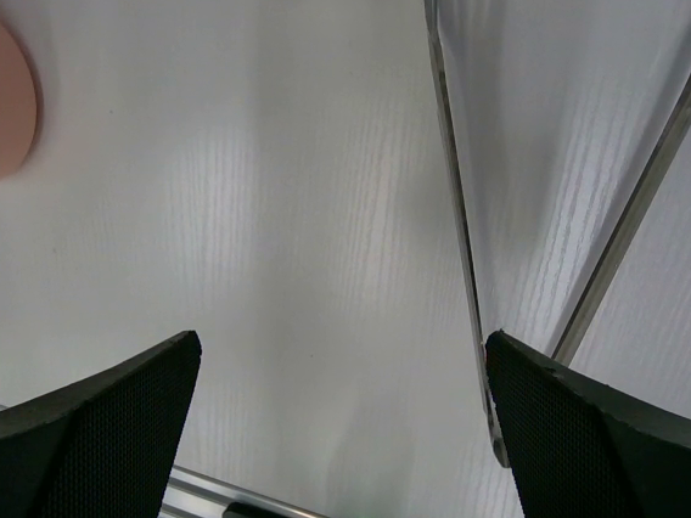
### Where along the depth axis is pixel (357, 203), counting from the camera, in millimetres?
257 mm

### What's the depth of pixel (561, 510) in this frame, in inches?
3.8 in

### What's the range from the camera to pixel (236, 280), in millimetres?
295 mm

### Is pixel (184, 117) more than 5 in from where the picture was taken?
Yes

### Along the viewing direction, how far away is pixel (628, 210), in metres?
0.217 m

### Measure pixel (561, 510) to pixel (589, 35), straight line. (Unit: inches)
7.6 in

